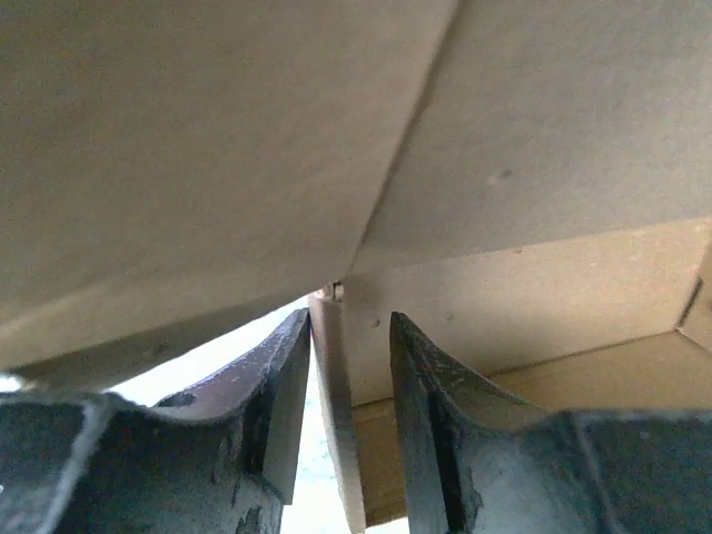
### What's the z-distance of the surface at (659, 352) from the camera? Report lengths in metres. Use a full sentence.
The range from the camera to the surface at (659, 352) is 0.194 m.

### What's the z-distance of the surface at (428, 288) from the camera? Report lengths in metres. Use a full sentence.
The range from the camera to the surface at (428, 288) is 0.164 m.

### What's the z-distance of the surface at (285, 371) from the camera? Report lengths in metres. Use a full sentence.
The range from the camera to the surface at (285, 371) is 0.094 m.

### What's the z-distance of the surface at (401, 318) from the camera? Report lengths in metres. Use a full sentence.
The range from the camera to the surface at (401, 318) is 0.138 m.

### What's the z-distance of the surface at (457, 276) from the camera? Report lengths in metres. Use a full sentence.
The range from the camera to the surface at (457, 276) is 0.163 m.

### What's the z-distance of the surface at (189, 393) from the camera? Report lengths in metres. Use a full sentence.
The range from the camera to the surface at (189, 393) is 0.081 m.

